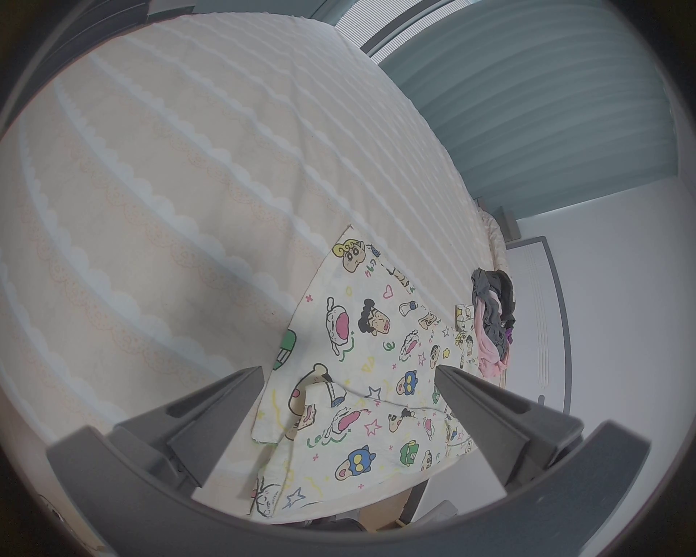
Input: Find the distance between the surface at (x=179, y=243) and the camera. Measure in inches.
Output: 4.6
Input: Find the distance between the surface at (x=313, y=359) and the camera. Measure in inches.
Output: 6.8
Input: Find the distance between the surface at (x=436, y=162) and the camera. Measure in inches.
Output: 25.8
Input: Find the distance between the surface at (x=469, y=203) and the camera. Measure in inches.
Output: 35.0
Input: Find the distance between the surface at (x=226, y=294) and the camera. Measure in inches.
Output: 5.4
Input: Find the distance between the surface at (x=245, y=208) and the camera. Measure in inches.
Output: 6.2
